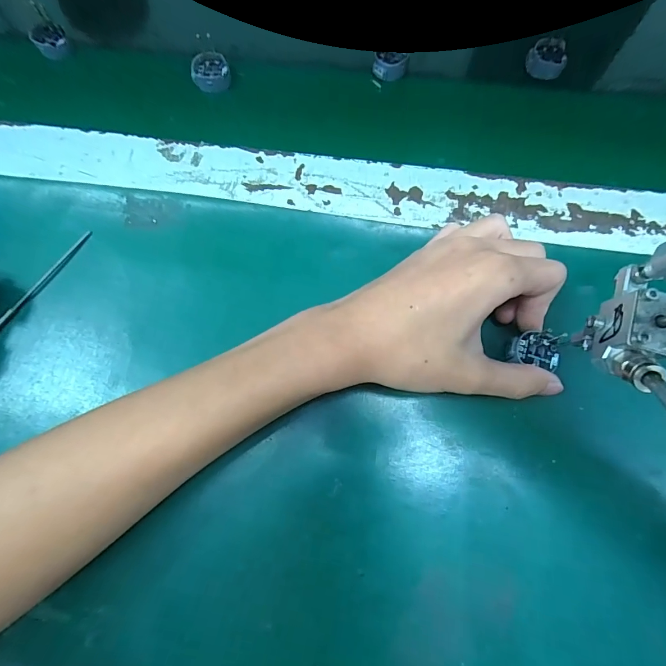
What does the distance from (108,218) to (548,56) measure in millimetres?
350

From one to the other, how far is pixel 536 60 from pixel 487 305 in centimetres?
23.7

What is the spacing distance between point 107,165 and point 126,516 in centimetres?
23.8

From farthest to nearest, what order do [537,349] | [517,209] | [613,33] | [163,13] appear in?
[163,13] → [613,33] → [517,209] → [537,349]

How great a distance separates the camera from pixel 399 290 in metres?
0.188

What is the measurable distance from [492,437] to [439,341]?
0.252ft

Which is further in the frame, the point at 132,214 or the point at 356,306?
the point at 132,214

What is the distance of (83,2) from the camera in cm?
92.1

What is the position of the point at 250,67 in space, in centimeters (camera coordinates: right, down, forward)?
(-10.4, -33.5, 46.6)

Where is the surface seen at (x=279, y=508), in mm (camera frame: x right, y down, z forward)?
(-30, 99, 208)

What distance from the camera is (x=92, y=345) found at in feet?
0.768

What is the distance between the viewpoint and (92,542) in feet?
0.583

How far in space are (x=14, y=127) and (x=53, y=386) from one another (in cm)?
21.0

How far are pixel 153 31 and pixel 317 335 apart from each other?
4.167 feet

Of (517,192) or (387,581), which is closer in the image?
(387,581)

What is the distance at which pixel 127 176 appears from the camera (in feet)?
0.871

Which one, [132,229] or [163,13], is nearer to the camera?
[132,229]

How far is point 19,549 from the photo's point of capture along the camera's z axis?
159mm

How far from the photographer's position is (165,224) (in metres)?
0.251

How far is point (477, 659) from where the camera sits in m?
0.189

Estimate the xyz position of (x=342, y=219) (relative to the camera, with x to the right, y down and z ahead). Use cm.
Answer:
(0.7, -7.8, 25.4)

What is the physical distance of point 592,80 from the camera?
22.65 inches

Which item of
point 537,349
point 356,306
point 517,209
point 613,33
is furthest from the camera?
point 613,33
